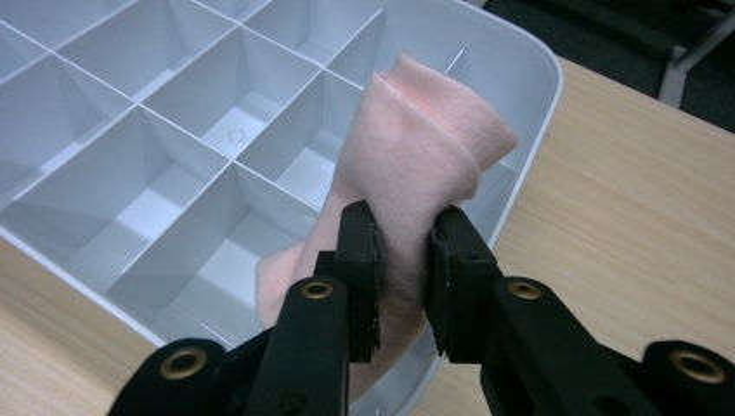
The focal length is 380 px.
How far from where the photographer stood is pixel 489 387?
0.238ft

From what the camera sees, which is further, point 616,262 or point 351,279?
point 616,262

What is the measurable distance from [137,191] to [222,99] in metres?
0.080

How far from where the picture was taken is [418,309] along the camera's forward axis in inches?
3.71

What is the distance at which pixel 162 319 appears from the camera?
0.188 m

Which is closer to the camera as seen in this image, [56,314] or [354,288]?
[354,288]

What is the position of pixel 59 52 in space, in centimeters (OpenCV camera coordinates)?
(-16.7, -8.4, 20.4)

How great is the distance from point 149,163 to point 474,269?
21.3 cm

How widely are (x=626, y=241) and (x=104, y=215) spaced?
33.2 cm

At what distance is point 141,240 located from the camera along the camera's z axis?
0.702 feet

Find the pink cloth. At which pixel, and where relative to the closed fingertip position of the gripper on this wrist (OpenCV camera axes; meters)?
[425, 156], offset (0.004, -0.018, -0.030)

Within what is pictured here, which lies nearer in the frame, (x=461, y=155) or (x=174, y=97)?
(x=461, y=155)

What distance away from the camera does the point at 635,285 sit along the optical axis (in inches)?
9.69

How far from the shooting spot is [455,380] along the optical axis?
0.206 metres

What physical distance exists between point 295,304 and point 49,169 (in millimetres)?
249

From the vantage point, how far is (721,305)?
0.247 m

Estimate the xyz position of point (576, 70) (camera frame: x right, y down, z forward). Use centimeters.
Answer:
(19.0, -12.5, 34.0)

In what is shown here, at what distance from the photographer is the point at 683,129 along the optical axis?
32.2cm
